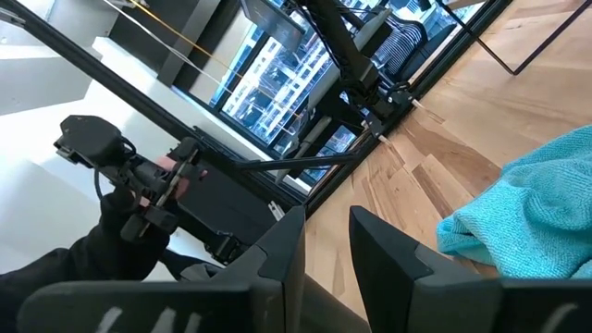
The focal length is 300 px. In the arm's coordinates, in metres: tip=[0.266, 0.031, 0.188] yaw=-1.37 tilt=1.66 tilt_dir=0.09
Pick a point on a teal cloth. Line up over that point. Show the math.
Teal cloth: at (521, 230)
Going straight down, the gripper lands: below the image
Gap right in the image ≈ 0.055 m
Gap up in the image ≈ 0.096 m
Image right, in the arm's axes = (cos(yaw), sin(yaw)) = (cos(-1.37), sin(-1.37)) = (0.199, -0.980)
Image up, in the arm's axes = (-sin(yaw), cos(yaw)) = (0.980, 0.199)
Move = gap right × image right + gap up × image up = 0.055 × (0.199, -0.980) + 0.096 × (0.980, 0.199) = (0.105, -0.035) m
Goal = tip + move = (0.266, 0.031) + (0.105, -0.035) = (0.371, -0.004) m
Length of the move = √(0.105² + (-0.035)²) = 0.111 m
Lined up already (within 0.02 m)? 0.111 ≥ 0.02, so no
